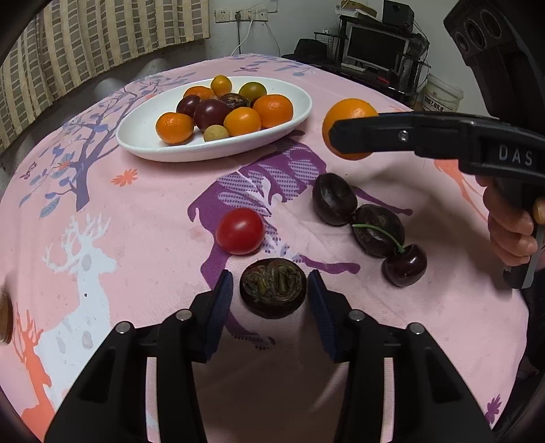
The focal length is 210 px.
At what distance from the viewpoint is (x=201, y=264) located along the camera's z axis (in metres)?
0.133

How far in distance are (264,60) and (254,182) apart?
572 millimetres

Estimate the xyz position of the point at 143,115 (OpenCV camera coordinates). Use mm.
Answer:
(-189, -164, 242)

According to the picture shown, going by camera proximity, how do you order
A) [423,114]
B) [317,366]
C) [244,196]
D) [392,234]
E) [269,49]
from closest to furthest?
[423,114]
[317,366]
[392,234]
[244,196]
[269,49]

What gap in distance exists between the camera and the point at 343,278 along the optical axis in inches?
5.03

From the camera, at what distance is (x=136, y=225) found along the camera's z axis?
14.8 centimetres

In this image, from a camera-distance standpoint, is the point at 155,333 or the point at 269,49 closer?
the point at 155,333

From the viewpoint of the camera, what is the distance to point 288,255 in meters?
0.138

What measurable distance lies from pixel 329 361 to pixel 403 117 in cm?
13.1

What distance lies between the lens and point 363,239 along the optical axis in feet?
0.424

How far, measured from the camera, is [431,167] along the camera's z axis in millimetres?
203

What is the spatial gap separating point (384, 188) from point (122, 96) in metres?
0.589

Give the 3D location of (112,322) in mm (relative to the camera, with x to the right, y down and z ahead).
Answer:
(-107, 67, 101)

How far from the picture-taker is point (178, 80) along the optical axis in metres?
0.410

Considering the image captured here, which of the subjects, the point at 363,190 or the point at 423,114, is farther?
the point at 363,190

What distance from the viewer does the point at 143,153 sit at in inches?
6.19

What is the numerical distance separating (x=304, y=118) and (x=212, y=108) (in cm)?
9.7

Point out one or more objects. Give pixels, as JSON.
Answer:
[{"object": "white bucket", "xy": [443, 95]}]
